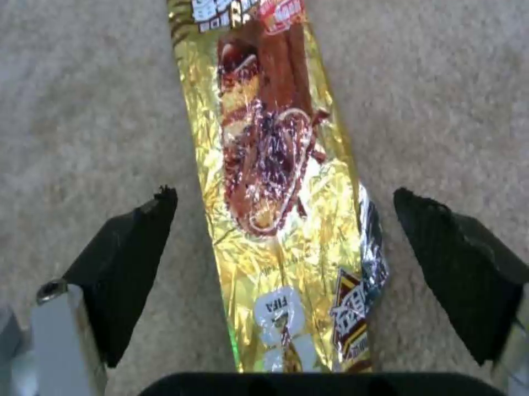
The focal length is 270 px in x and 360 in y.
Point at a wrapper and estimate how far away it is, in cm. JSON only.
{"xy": [295, 227], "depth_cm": 12.1}
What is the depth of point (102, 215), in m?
0.145
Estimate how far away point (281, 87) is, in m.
0.136
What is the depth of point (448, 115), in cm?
13.2
